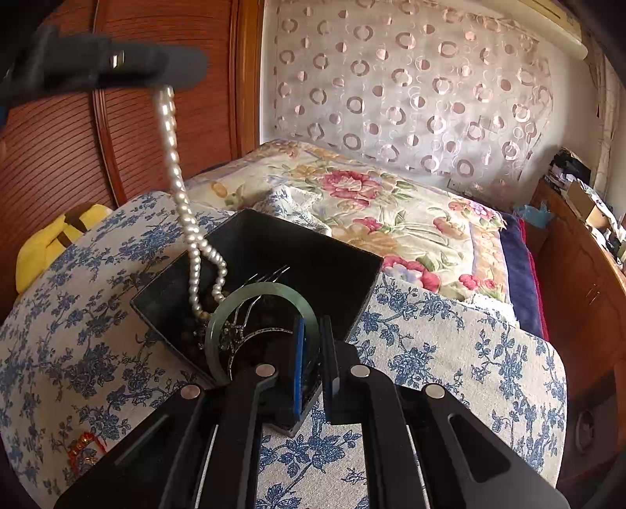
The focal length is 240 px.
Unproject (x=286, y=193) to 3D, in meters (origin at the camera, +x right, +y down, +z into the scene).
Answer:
(-0.088, -0.253, 0.835)

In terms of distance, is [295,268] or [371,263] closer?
[371,263]

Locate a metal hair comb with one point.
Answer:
(248, 313)

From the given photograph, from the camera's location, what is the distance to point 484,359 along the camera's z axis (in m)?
0.16

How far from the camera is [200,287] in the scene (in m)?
0.18

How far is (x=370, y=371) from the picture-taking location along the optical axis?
0.08m

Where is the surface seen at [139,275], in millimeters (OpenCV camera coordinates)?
(-189, 12, 216)

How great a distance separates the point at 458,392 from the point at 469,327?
6.8cm

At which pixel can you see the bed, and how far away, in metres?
[391, 212], 0.887 metres

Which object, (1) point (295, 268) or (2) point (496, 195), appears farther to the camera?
(2) point (496, 195)

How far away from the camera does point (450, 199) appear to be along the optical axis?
1005mm

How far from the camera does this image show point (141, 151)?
686mm

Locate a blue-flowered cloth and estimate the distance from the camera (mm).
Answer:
[450, 352], 172 mm

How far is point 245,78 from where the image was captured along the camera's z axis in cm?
152.7

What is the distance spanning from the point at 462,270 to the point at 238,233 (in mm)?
716

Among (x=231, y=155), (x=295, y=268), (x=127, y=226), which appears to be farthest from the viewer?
(x=231, y=155)

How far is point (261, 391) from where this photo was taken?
2.74 inches

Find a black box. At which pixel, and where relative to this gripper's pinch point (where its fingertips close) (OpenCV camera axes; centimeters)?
[274, 251], offset (-3.3, -4.8, 7.4)

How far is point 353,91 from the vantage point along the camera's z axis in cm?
150.5

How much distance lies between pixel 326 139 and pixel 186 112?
1342 millimetres

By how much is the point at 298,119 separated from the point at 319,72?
18.96 inches
